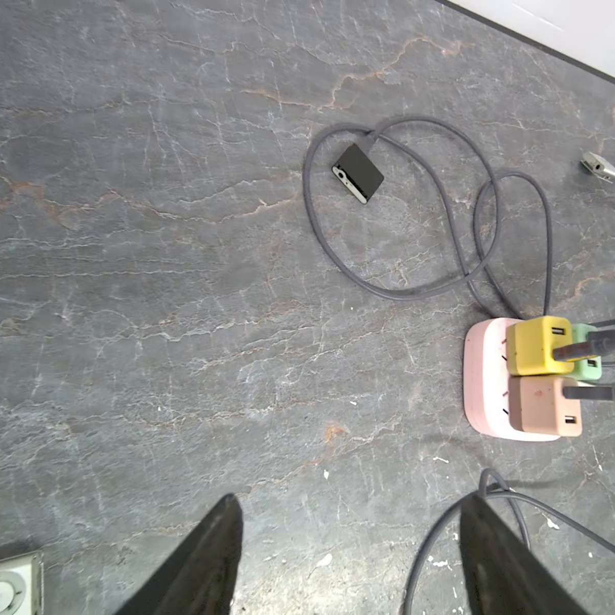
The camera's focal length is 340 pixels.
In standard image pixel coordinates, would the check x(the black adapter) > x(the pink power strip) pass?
no
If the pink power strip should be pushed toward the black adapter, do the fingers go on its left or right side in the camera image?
right
